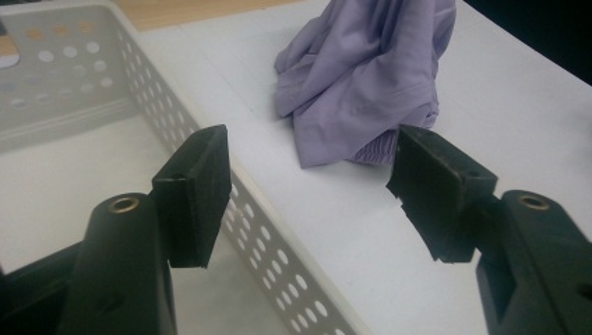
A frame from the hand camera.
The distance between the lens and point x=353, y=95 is 0.260 m.
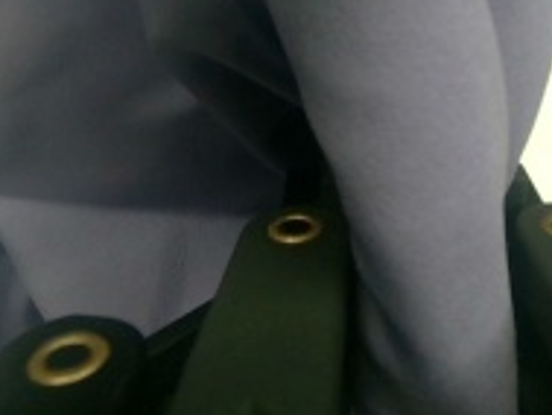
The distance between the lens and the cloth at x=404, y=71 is 0.065 m.
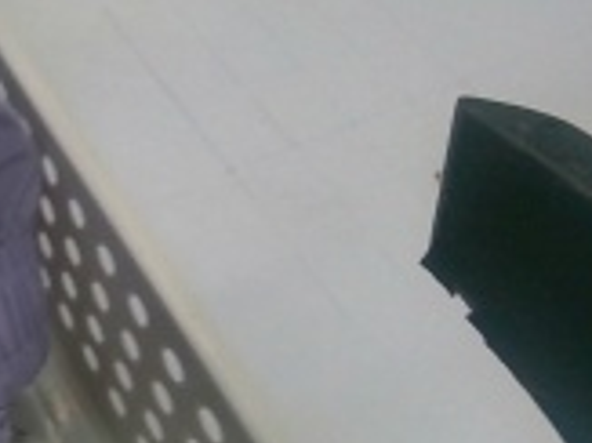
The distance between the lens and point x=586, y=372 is 0.089 m.
